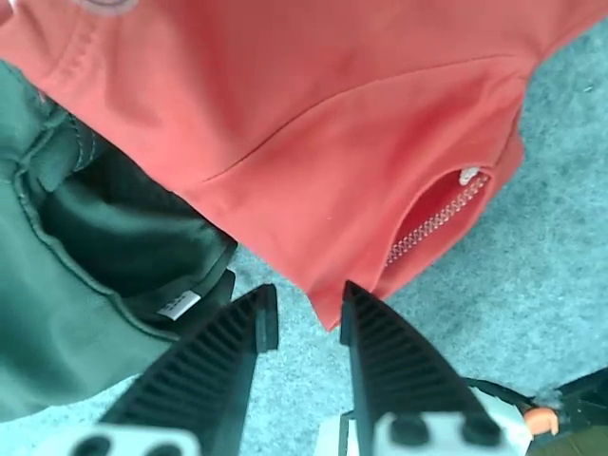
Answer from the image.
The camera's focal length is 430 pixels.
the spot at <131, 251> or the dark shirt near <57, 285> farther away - The spot at <131, 251>
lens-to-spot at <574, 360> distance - 235 millimetres
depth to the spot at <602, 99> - 172 millimetres
